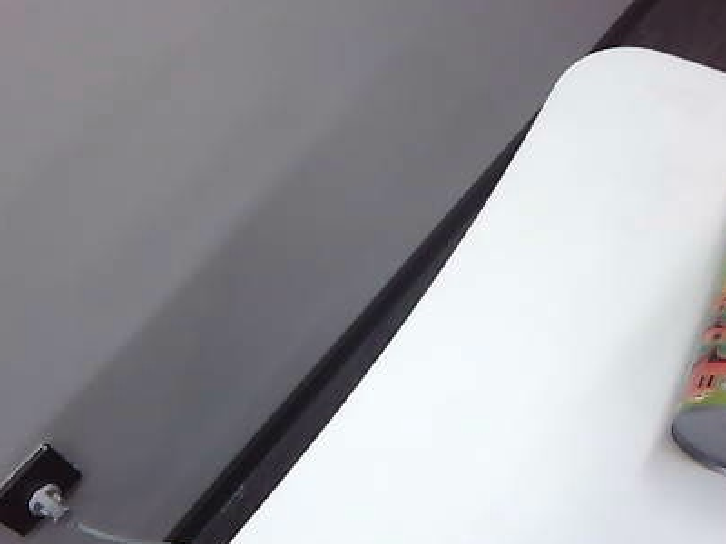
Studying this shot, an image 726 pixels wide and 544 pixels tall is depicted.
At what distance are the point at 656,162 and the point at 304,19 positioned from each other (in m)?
0.424

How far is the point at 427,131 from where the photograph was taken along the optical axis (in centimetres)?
113.3

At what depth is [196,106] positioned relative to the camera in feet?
2.569

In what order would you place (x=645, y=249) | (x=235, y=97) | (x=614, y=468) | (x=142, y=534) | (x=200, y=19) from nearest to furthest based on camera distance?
(x=614, y=468), (x=645, y=249), (x=200, y=19), (x=235, y=97), (x=142, y=534)

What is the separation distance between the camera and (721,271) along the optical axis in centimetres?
50.4

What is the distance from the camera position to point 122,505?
37.98 inches

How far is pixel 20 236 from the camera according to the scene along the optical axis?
2.251ft

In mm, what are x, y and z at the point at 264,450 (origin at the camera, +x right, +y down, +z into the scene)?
(-142, 258, 1169)

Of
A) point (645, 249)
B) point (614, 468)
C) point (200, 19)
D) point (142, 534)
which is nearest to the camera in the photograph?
point (614, 468)

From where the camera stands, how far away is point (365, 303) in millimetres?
1220

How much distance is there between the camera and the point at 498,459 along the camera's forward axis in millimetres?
457

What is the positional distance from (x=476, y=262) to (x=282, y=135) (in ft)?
1.391

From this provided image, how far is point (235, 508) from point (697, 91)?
0.830m

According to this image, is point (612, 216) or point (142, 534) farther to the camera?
point (142, 534)

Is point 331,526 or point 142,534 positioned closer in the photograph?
point 331,526

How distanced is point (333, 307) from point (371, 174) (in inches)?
7.78

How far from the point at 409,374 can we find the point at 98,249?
395mm

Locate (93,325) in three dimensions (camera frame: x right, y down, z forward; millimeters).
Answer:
(-267, 53, 799)

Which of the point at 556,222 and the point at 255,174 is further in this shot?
the point at 255,174

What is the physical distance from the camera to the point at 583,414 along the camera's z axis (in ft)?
1.527

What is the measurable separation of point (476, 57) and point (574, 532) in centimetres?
82.8

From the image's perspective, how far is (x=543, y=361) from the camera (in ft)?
1.598

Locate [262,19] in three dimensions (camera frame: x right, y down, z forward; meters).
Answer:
(-0.097, -0.242, 0.800)
